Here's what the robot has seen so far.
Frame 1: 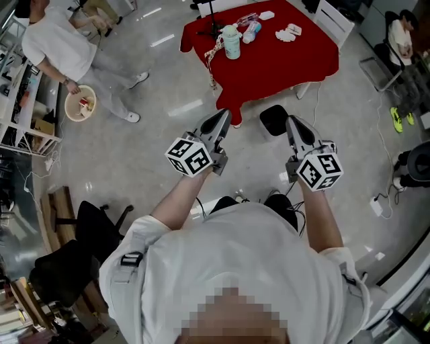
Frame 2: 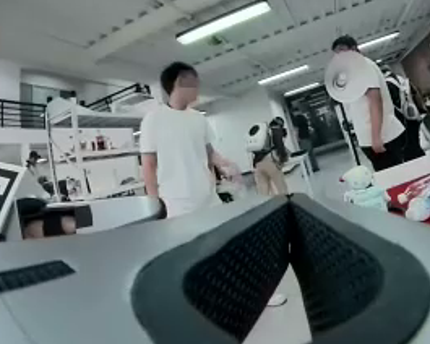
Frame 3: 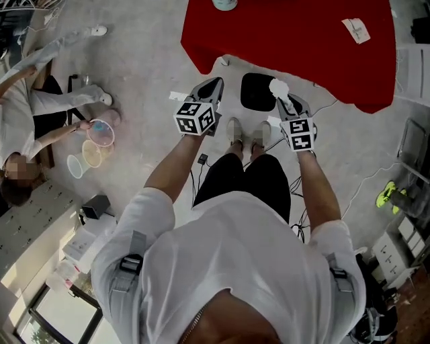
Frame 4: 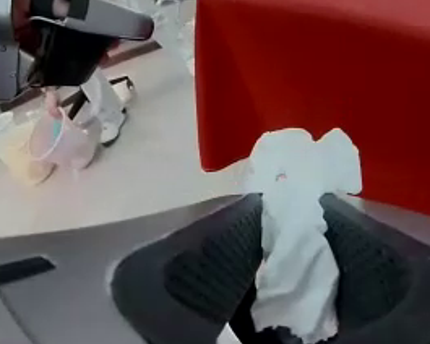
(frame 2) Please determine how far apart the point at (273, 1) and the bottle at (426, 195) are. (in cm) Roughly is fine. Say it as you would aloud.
Three hundred seven centimetres.
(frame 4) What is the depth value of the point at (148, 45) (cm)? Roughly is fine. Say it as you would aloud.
Two hundred thirty-five centimetres.
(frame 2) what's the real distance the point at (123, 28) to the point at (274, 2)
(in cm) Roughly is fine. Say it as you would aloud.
Two hundred centimetres.
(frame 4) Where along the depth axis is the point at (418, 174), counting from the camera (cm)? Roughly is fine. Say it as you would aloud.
Seventeen centimetres.
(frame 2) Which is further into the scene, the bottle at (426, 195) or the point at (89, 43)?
The point at (89, 43).
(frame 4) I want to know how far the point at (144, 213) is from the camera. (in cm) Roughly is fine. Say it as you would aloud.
One hundred nine centimetres.
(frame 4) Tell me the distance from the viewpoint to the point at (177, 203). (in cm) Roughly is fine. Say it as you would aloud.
One hundred eight centimetres.
